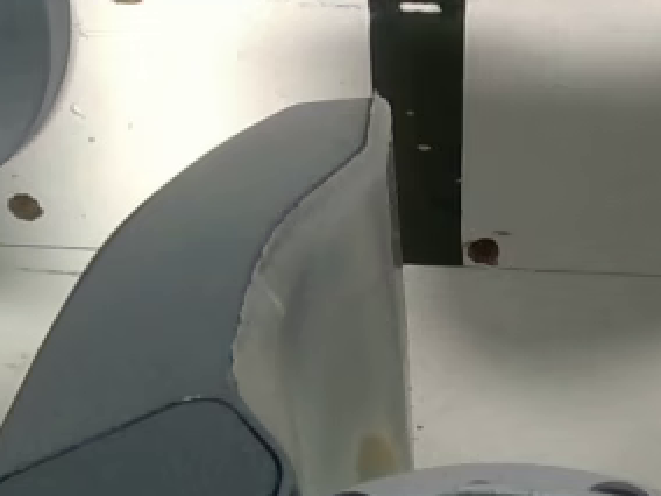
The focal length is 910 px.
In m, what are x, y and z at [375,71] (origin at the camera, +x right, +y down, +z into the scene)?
(0.010, -0.038, 0.195)

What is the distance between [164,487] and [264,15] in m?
0.137

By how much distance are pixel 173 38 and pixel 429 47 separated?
55 millimetres

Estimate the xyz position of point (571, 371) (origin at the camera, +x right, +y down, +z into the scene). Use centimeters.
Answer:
(6.5, 3.3, 24.3)

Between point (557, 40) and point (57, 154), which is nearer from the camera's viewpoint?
point (557, 40)

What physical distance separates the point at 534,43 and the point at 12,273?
150 millimetres

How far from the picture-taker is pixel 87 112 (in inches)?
8.33

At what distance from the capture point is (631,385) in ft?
0.797

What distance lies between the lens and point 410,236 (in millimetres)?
222

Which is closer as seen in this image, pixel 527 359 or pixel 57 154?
pixel 57 154

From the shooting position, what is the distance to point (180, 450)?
0.073 meters

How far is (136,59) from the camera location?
0.201 metres

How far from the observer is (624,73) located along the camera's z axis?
187mm

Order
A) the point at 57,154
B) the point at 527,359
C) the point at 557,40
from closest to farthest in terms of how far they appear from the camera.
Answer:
the point at 557,40, the point at 57,154, the point at 527,359

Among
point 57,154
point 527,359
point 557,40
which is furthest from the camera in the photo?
point 527,359

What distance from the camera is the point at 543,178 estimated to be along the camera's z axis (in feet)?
0.675

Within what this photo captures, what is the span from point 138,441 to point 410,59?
0.439 feet

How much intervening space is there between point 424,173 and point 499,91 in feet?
0.089

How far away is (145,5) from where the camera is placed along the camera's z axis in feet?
0.632

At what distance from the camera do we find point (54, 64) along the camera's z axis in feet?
0.647

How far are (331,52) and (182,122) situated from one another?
0.040 meters

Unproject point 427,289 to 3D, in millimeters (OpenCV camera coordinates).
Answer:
(25, 10, 231)
